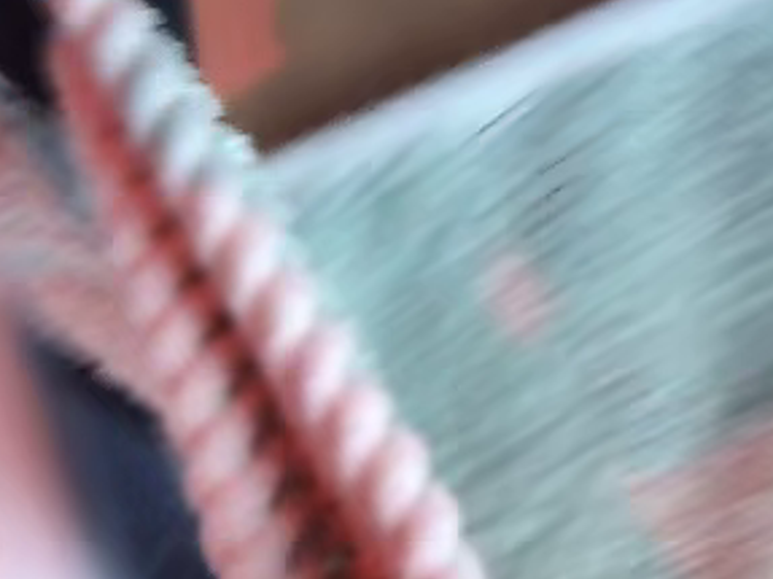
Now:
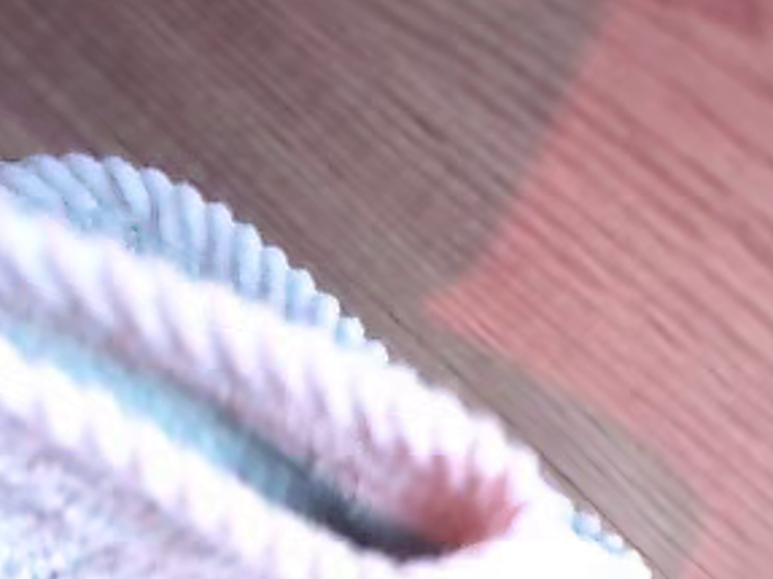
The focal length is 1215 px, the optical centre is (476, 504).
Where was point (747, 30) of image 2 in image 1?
out of view
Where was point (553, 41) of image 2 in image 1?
out of view
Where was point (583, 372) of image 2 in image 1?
out of view
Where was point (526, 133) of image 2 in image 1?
out of view
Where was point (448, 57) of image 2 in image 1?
out of view
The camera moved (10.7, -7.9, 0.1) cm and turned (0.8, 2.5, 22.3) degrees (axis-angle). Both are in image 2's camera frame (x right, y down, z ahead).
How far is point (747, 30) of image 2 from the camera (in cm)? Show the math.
Match in image 1: out of view, so can't triangulate
Depth by eye ≈ 20.4 cm
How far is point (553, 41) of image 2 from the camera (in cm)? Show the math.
Match in image 1: out of view, so can't triangulate
Depth by eye ≈ 20.7 cm
